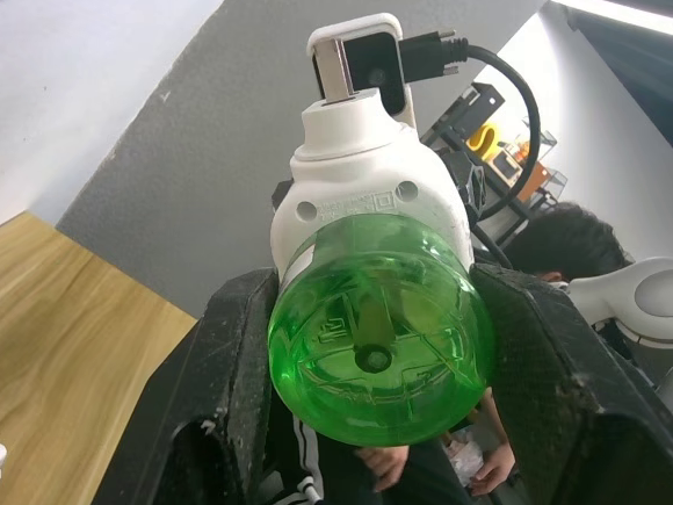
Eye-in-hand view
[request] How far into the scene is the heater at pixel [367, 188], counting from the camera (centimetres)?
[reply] 11.0 centimeters.
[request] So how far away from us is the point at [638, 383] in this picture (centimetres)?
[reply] 6.0 centimeters.
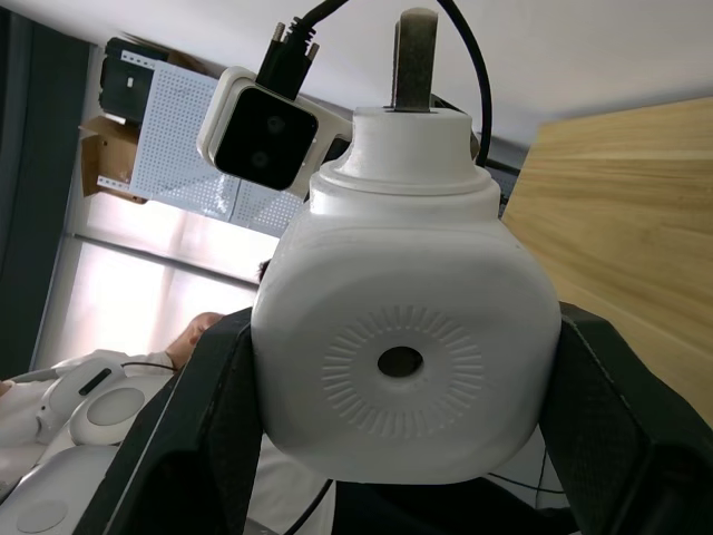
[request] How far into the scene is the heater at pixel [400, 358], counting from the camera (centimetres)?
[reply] 8.3 centimeters.
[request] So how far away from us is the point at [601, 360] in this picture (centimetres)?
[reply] 7.1 centimeters.
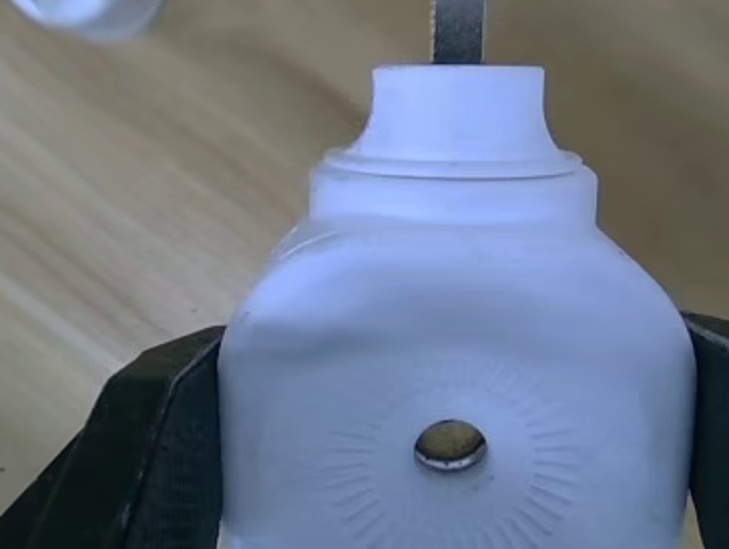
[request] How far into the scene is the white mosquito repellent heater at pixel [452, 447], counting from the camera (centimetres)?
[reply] 9.2 centimeters.
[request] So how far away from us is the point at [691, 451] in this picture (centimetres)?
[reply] 9.3 centimeters.
